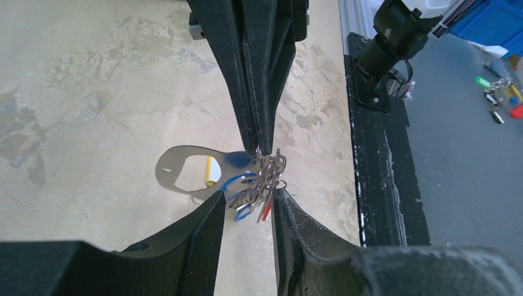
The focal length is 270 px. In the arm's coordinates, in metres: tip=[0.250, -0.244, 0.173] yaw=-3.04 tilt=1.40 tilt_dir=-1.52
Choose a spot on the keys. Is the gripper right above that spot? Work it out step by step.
Keys: at (262, 185)
Going straight down, the gripper lands at: (247, 198)
Offset right in the image ≈ 0.006 m
Offset up in the image ≈ 0.005 m
Image right, in the arm's axes = (cos(yaw), sin(yaw)) = (cos(-3.04), sin(-3.04)) = (-0.995, -0.101)
Image up, in the arm's axes = (-sin(yaw), cos(yaw)) = (0.101, -0.995)
Move = offset right · image right + offset up · image up = 0.006 · (-0.995, -0.101) + 0.005 · (0.101, -0.995) = (-0.005, -0.006) m
New position = tip + move = (0.250, -0.244) + (-0.005, -0.006) = (0.245, -0.250) m
Distance to move = √((-0.005)² + (-0.006)²) = 0.008 m
Lined up (within 0.02 m)? 0.008 < 0.02, so yes
